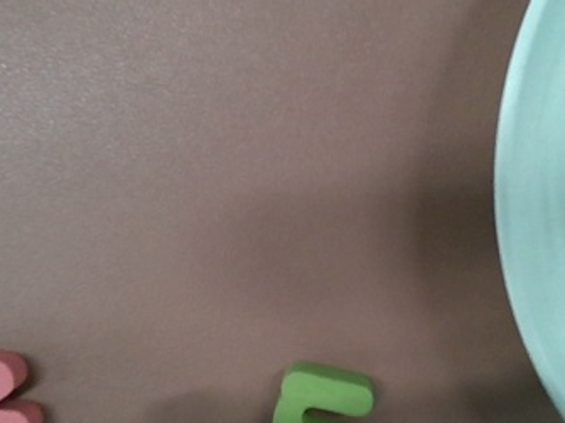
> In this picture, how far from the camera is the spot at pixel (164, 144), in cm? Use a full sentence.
From the lens, the spot at pixel (164, 144) is about 17.2 centimeters away.
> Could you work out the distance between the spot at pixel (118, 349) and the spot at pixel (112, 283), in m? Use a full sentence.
The distance of the spot at pixel (118, 349) from the spot at pixel (112, 283) is about 0.018 meters.
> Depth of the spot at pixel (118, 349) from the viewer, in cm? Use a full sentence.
In this image, the depth of the spot at pixel (118, 349) is roughly 17.8 centimeters.
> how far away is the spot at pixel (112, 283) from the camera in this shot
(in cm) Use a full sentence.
The estimated depth of the spot at pixel (112, 283) from the camera is 17.6 centimeters.
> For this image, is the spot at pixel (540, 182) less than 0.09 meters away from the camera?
No
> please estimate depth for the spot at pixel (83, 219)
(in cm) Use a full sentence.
The spot at pixel (83, 219) appears at a camera distance of 17.5 centimeters.
